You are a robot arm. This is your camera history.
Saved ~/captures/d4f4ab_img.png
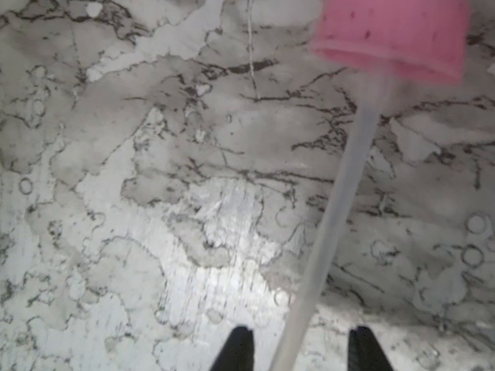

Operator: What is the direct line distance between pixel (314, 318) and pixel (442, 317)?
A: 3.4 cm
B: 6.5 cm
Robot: A: 3.4 cm
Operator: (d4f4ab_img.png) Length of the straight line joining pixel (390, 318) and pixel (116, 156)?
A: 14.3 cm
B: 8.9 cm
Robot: B: 8.9 cm
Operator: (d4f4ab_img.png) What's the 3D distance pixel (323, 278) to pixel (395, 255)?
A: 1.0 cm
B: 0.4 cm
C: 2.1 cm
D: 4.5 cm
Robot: C: 2.1 cm
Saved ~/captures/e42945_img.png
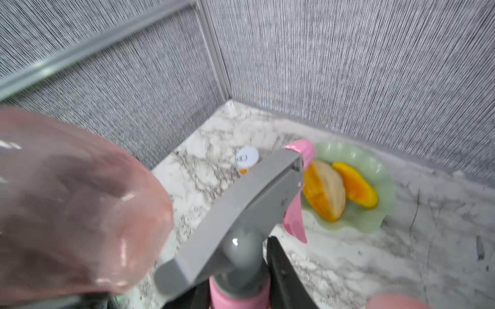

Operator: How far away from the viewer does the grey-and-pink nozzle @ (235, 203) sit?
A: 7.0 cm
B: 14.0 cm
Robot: A: 7.0 cm
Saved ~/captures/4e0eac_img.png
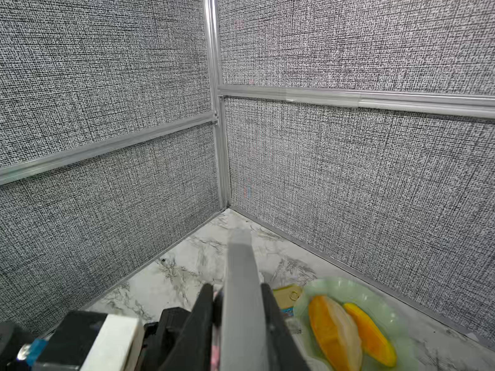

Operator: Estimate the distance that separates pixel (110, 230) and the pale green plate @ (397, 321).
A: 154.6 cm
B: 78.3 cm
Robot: B: 78.3 cm
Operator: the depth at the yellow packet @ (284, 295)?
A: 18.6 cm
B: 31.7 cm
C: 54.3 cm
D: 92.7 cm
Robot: C: 54.3 cm
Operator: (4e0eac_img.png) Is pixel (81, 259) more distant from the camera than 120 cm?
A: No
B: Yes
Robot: A: No
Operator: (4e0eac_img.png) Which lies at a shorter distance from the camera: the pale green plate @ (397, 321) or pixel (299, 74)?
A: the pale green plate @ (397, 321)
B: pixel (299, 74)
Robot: A: the pale green plate @ (397, 321)
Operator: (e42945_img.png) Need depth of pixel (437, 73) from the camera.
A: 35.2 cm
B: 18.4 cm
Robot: A: 35.2 cm
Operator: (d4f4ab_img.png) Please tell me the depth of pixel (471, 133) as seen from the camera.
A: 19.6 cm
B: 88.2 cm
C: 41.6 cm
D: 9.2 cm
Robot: D: 9.2 cm
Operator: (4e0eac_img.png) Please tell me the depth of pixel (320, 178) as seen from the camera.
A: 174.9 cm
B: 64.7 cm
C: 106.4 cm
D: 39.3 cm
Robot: B: 64.7 cm
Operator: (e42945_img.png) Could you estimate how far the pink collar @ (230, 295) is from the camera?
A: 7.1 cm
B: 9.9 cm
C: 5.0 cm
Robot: A: 7.1 cm
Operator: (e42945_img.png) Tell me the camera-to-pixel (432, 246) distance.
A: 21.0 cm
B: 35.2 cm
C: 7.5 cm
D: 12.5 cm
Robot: B: 35.2 cm
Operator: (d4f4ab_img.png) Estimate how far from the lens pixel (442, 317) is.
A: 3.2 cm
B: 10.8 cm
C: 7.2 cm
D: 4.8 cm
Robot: B: 10.8 cm
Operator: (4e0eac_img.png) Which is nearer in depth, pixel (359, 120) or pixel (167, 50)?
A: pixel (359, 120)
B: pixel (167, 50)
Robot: A: pixel (359, 120)
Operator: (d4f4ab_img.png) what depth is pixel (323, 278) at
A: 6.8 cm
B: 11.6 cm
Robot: B: 11.6 cm
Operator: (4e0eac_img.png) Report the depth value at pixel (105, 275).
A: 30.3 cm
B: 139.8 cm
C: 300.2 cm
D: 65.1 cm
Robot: D: 65.1 cm
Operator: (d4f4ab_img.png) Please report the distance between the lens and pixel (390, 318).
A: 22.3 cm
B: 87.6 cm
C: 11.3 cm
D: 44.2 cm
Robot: C: 11.3 cm
